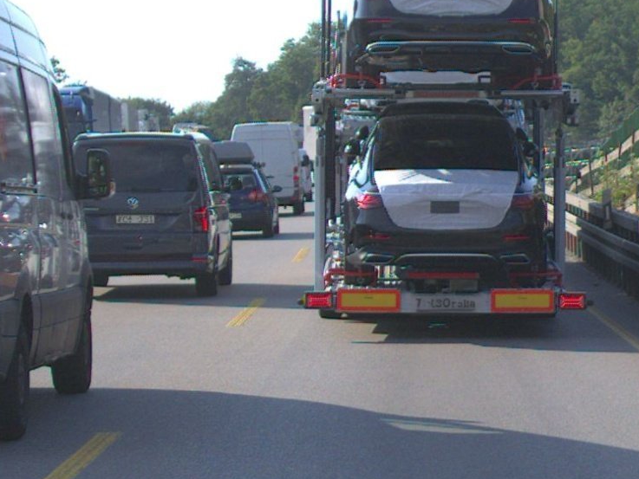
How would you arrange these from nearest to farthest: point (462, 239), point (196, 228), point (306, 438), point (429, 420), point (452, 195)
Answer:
point (306, 438) → point (429, 420) → point (452, 195) → point (462, 239) → point (196, 228)

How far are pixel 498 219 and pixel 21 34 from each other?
9665mm

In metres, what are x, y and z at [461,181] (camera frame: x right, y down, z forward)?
(1.24, -0.51, 25.99)

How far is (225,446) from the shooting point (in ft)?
53.8

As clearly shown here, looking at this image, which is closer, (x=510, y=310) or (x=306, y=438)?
(x=306, y=438)

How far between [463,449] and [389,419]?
1967 millimetres

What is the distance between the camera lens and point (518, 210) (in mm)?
25970

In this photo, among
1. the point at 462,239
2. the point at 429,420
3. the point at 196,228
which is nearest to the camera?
the point at 429,420

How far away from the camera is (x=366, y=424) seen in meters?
17.6

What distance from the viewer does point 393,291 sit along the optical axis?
85.9 feet

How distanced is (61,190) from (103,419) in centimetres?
199

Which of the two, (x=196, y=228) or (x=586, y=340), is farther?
(x=196, y=228)

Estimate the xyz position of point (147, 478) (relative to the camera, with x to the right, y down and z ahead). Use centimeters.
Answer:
(-85, 118, 1478)

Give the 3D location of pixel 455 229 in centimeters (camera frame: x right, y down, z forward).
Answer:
(118, -9, 2582)

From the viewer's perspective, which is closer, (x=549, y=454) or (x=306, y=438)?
(x=549, y=454)

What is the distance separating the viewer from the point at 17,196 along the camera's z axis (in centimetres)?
1592

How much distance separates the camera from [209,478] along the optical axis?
1477 cm

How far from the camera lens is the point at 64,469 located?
15.3m

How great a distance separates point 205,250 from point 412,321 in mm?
6537

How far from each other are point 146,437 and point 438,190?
9.42 metres

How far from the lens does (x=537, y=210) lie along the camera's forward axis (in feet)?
85.7

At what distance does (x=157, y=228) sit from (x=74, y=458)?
18873mm

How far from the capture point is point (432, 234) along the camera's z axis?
26.0 meters
